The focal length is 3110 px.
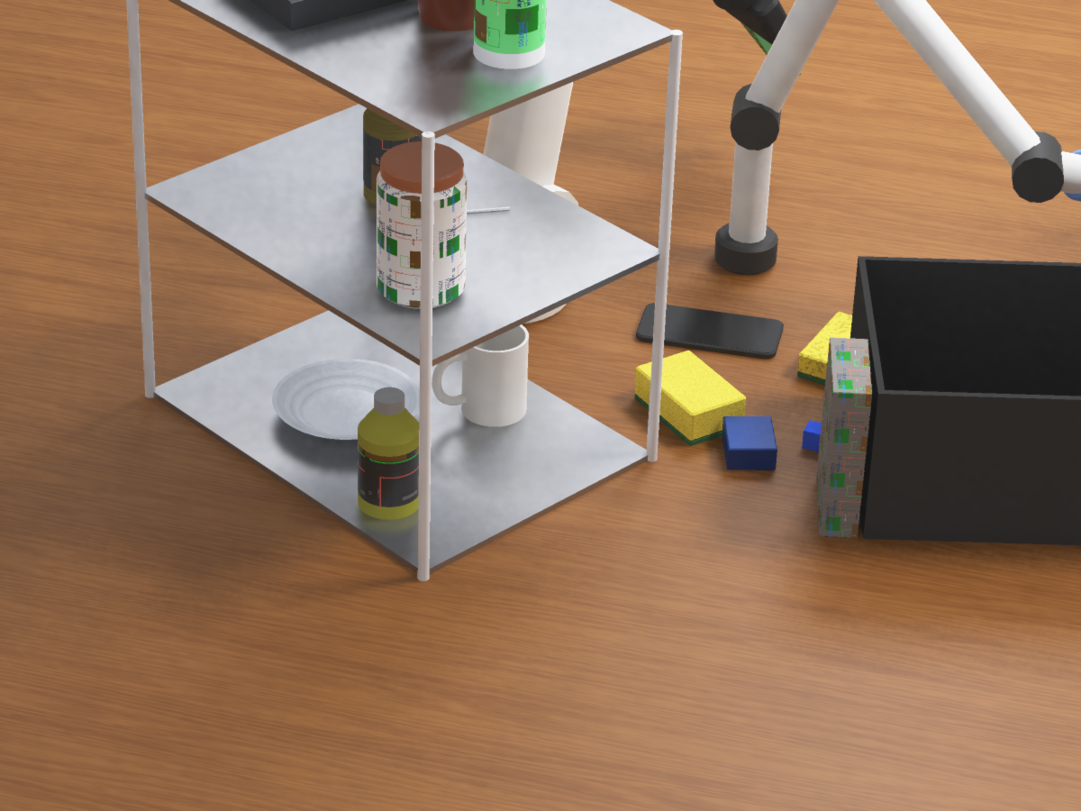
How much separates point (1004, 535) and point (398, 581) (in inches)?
23.57

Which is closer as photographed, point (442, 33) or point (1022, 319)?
point (442, 33)

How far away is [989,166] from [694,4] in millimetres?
537

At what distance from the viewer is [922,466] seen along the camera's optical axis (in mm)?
3008

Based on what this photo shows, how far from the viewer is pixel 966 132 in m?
3.778

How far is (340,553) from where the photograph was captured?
9.874 feet

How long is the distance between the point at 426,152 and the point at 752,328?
2.416 ft

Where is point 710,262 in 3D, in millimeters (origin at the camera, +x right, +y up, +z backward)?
(191, 161, -3498)

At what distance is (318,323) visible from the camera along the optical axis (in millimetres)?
3352

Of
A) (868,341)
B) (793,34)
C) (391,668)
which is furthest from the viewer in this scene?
(793,34)

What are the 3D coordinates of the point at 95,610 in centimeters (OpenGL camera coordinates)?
(-41.9, -19.3, -292.2)

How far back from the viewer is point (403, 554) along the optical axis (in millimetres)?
2999

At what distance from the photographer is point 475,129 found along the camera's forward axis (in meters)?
3.749

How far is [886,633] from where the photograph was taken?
2.928 metres

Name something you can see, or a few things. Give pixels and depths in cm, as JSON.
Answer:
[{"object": "phone", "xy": [714, 332], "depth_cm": 335.8}, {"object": "box", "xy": [843, 437], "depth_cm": 299.2}]

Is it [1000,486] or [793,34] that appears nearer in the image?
[1000,486]

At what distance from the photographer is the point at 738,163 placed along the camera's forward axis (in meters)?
3.423

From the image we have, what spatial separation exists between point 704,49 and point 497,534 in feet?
3.642
